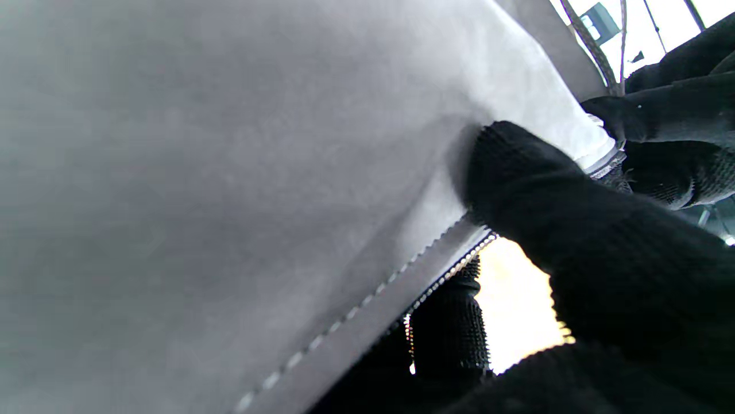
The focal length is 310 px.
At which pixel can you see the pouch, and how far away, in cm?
(201, 173), 5.7 cm

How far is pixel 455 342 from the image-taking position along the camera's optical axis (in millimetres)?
88

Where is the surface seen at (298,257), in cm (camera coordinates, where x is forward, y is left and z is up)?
(6.7, 1.4, -1.1)

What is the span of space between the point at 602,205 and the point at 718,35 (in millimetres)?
191

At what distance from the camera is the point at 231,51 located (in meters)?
0.058

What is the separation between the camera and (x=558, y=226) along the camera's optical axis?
6.2cm

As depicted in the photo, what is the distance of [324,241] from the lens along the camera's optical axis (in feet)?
0.233

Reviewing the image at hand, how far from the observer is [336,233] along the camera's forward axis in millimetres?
73

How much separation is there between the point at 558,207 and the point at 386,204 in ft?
0.125

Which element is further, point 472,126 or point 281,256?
point 472,126

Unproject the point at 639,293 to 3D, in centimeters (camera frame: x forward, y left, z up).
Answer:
(4.9, -4.3, -1.4)

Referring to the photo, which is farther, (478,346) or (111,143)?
(478,346)

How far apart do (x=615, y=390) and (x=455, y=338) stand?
4.7 centimetres

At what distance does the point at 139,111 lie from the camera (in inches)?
2.03

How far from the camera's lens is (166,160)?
54 mm

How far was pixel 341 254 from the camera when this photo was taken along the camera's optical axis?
74 millimetres

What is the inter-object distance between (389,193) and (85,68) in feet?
0.204
